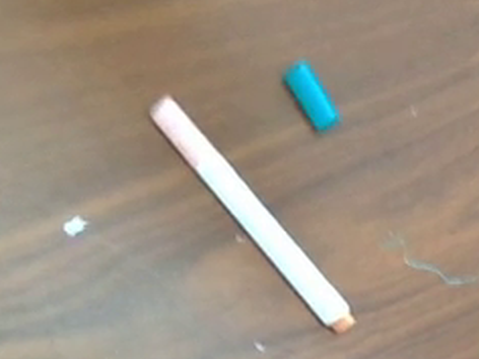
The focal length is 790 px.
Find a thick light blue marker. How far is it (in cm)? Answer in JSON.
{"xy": [299, 78], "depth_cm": 35.8}
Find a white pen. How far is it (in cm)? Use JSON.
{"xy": [173, 122], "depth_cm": 32.7}
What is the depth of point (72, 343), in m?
0.298
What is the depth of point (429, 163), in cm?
39.0
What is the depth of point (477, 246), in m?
0.392
